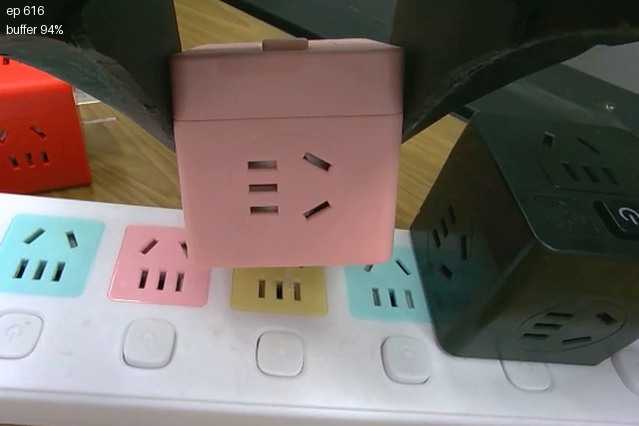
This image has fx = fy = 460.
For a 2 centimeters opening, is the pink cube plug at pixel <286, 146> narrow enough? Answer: no
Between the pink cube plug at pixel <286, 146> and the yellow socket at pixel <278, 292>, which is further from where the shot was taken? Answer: Between the yellow socket at pixel <278, 292> and the pink cube plug at pixel <286, 146>, the greater distance from the camera belongs to the yellow socket.
